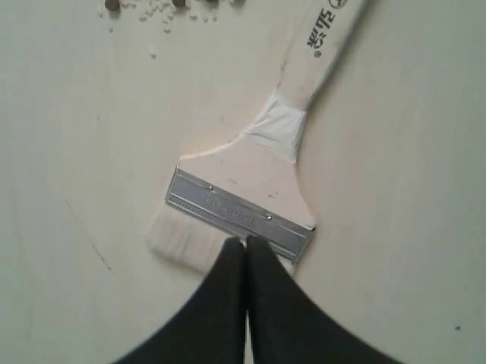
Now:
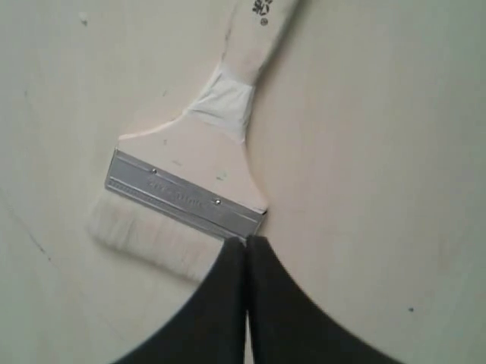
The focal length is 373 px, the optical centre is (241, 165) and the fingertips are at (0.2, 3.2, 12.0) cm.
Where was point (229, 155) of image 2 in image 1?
[281, 174]
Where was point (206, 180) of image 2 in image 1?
[259, 197]
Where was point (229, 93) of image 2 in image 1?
[283, 118]
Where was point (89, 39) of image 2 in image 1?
[155, 70]
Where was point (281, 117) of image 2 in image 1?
[330, 140]
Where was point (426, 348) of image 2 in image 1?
out of view
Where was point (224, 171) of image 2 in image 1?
[276, 189]
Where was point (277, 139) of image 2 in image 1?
[326, 161]
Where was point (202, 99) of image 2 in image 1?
[257, 123]
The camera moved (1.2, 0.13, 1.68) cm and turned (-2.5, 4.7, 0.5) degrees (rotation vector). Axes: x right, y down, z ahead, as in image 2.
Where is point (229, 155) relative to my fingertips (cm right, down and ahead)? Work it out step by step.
Same point in image 1: (281, 174)
Lens distortion: small
Corrected for the turn = (281, 174) rotated by (2.5, -4.7, -0.5) degrees = (250, 157)
Disparity in x = 250 - 229 = 21 px
Pixels from centre = 250 - 241 = 9 px
Depth = (focal length × move right - pixels from centre × move ahead) / disparity = (373 × 1.2 - 9 × 1.68) / 21 = (447.6 - 15.12) / 21 = 432.48 / 21 = 20.6 cm
Right of the camera = (x - centre x) × depth / focal length = (229 - 241) × 20.6 / 373 = -0.7 cm
Down from the camera = (y - centre y) × depth / focal length = (155 - 165) × 20.6 / 373 = -0.6 cm
From the fingertips = (right, down, depth) - fingertips = (-0.7, -0.6, 20.6) - (0.2, 3.2, 12.0) = (-0.9, -3.8, 8.6) cm
If I closed now, would that point be between the fingertips? no
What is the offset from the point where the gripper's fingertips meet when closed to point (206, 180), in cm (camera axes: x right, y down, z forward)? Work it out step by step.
Same point in image 1: (259, 197)
Lens distortion: small
Corrected for the turn = (259, 197) rotated by (2.5, -4.7, -0.5) degrees = (229, 181)
Disparity in x = 229 - 206 = 23 px
Pixels from centre = 229 - 241 = -12 px
Depth = (focal length × move right - pixels from centre × move ahead) / disparity = (373 × 1.2 - (-12) × 1.68) / 23 = (447.6 - (-20.16)) / 23 = 467.76 / 23 = 20.3 cm
Right of the camera = (x - centre x) × depth / focal length = (206 - 241) × 20.3 / 373 = -1.9 cm
Down from the camera = (y - centre y) × depth / focal length = (180 - 165) × 20.3 / 373 = 0.8 cm
From the fingertips = (right, down, depth) - fingertips = (-1.9, 0.8, 20.3) - (0.2, 3.2, 12.0) = (-2.1, -2.4, 8.3) cm
If I closed now, would that point be between the fingertips? no
